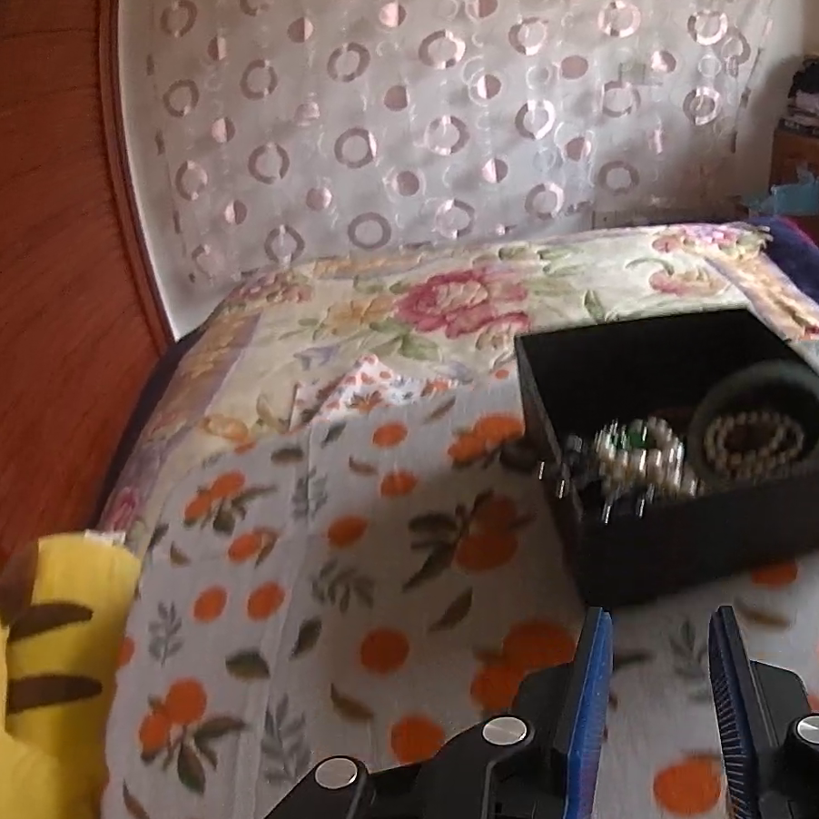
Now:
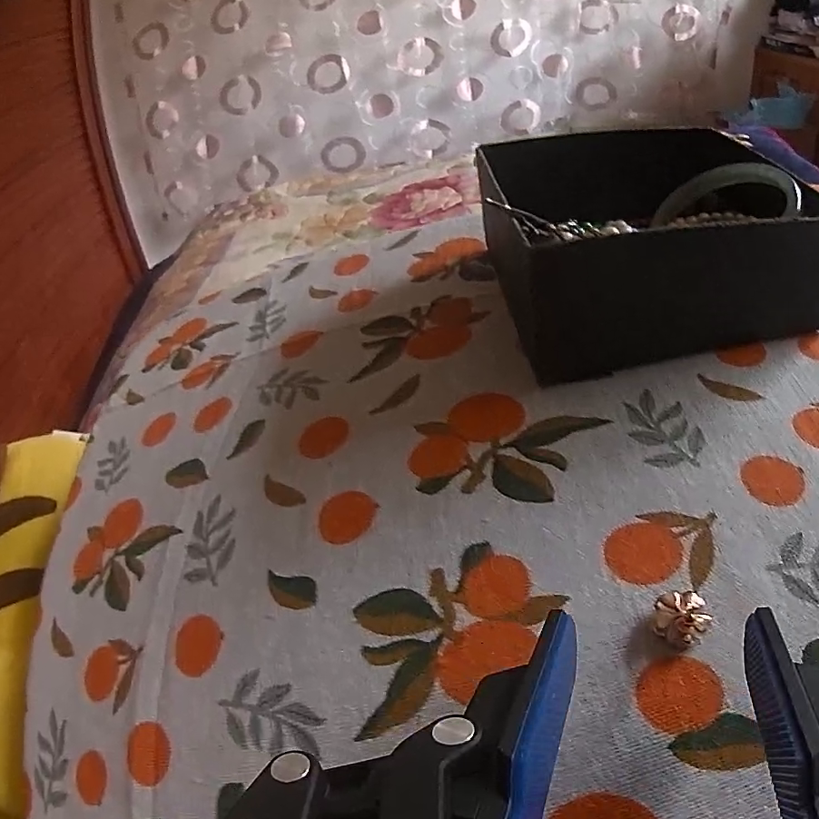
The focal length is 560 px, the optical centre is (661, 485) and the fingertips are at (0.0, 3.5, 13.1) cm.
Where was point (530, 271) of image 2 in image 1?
[582, 533]
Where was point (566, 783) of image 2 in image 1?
out of view
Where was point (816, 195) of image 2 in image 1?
out of view
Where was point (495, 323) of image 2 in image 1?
[539, 532]
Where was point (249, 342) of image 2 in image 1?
[293, 518]
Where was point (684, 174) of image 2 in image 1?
[722, 367]
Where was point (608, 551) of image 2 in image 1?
[657, 787]
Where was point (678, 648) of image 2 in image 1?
out of view
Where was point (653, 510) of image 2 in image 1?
[694, 748]
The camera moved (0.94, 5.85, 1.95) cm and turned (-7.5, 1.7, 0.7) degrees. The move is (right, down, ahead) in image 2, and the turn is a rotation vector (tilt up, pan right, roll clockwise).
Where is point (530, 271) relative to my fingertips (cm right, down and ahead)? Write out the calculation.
Same point in image 1: (582, 533)
Lens distortion: too large to triangulate
Depth by eye ≈ 15.8 cm
Right of the camera ≈ -4.0 cm
Down from the camera ≈ -6.5 cm
From the fingertips = (right, down, depth) - fingertips = (-4.0, -6.5, 15.8) - (0.0, 3.5, 13.1) = (-4.0, -10.0, 2.7) cm
Between the fingers? no
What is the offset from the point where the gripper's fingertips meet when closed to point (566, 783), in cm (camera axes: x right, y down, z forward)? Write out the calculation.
Same point in image 1: out of view, so can't triangulate
Depth by eye ≈ 11.5 cm
Right of the camera ≈ -2.2 cm
Down from the camera ≈ 6.9 cm
From the fingertips = (right, down, depth) - fingertips = (-2.2, 6.9, 11.5) - (0.0, 3.5, 13.1) = (-2.2, 3.4, -1.6) cm
Between the fingers? no
